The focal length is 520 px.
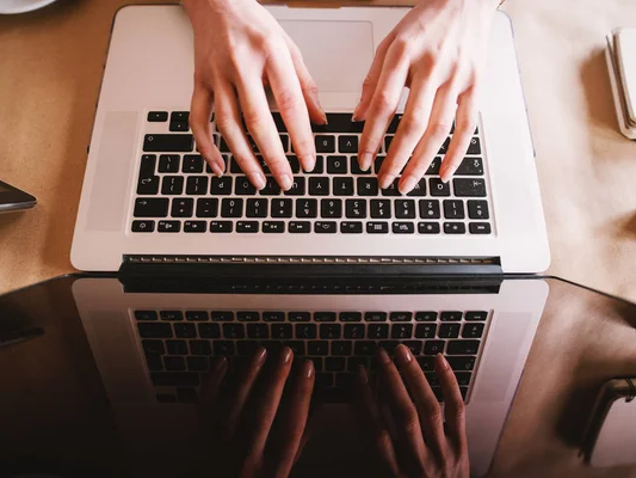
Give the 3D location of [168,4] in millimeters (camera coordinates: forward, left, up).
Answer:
(680, 196, 309)

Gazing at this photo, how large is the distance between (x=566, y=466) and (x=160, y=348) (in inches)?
16.5

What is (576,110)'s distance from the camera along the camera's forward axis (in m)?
0.65

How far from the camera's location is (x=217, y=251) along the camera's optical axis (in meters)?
0.55

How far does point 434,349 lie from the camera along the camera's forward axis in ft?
1.80

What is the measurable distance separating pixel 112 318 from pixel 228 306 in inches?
4.9

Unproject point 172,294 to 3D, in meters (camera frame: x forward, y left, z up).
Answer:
(0.57, 0.16, -0.06)

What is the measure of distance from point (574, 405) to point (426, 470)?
0.17 metres

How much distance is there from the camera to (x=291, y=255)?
1.81 ft

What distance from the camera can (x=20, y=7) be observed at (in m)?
0.67

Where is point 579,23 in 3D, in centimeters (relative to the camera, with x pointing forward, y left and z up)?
(70, -35, 29)

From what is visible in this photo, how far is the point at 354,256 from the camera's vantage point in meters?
0.55

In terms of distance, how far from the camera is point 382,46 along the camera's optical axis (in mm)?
612

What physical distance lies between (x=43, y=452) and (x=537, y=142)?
24.9 inches

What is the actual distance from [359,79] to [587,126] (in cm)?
29

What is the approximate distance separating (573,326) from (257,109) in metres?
0.42

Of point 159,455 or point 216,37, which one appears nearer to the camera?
point 159,455

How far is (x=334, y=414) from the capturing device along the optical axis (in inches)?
19.8

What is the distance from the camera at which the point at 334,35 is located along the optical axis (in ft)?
2.17

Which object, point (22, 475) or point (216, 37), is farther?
point (216, 37)
